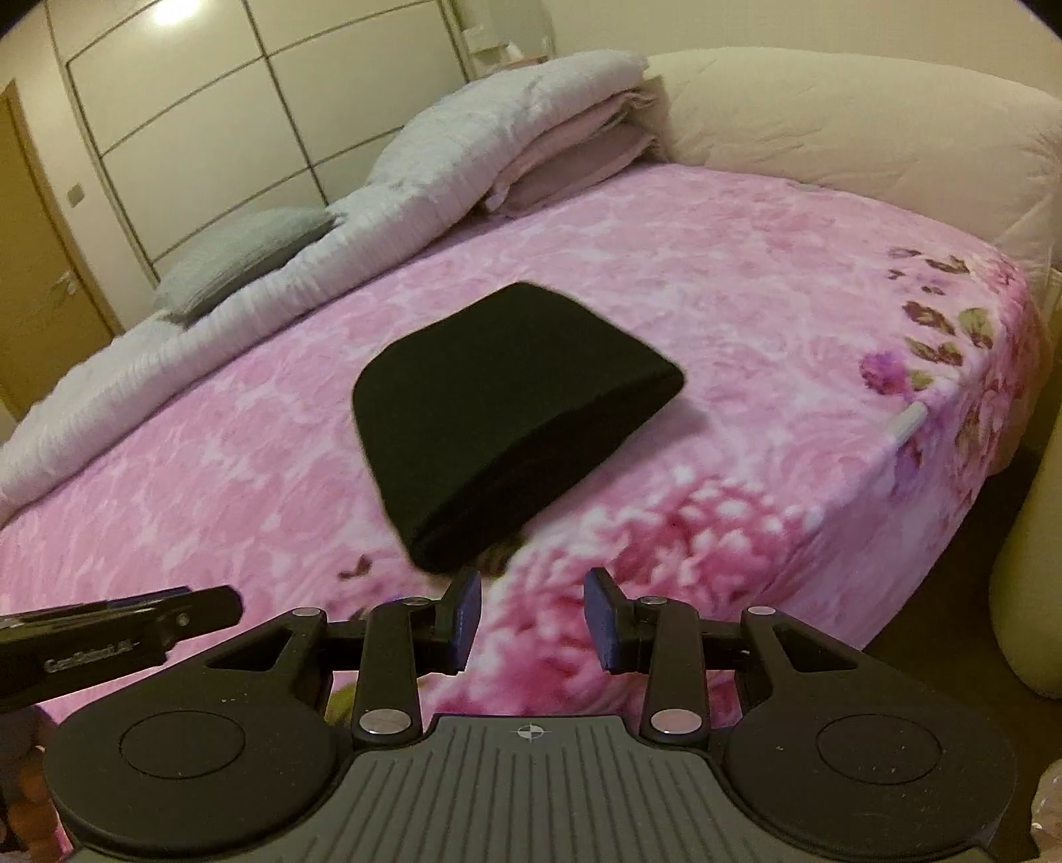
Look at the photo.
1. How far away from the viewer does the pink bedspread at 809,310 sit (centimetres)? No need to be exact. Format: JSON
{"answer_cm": 42}
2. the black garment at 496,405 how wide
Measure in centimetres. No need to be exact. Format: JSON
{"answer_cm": 22}
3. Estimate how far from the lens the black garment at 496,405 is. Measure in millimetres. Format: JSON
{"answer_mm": 340}
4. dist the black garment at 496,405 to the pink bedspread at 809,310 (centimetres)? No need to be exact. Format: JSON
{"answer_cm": 32}
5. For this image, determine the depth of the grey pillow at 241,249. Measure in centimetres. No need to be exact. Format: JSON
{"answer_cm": 82}
